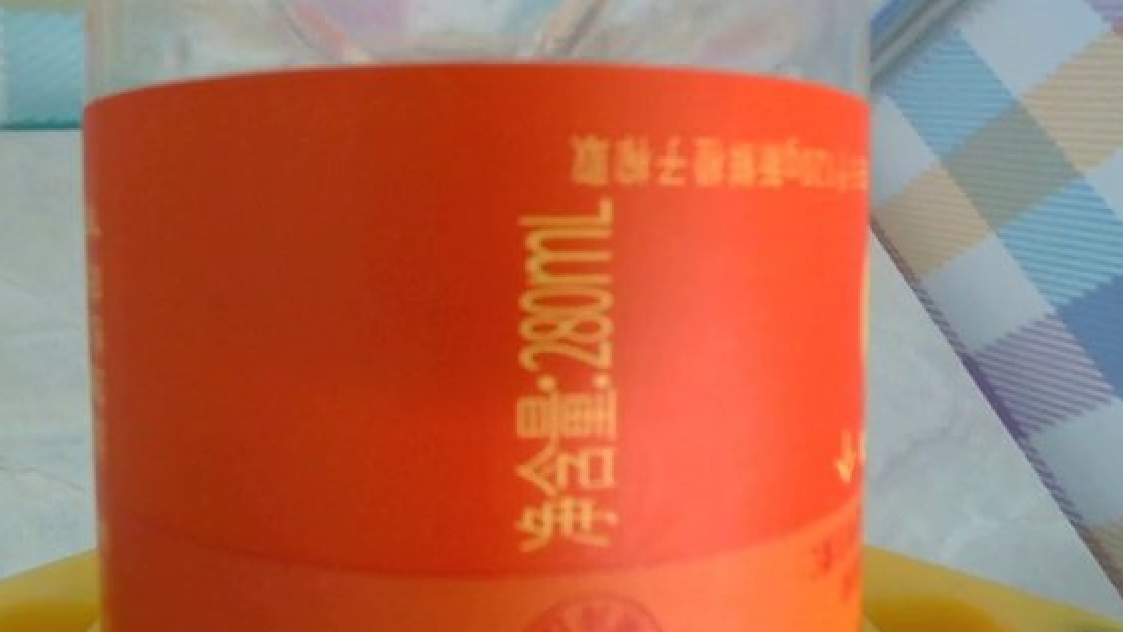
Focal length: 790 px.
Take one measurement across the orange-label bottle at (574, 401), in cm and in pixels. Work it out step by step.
Real size ≈ 5.7 cm
Opposite edges: (97, 401), (861, 401)
Size in pixels = 861 − 97 = 764 px
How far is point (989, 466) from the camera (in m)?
0.667
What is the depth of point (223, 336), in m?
0.049
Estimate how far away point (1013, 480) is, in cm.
66.9
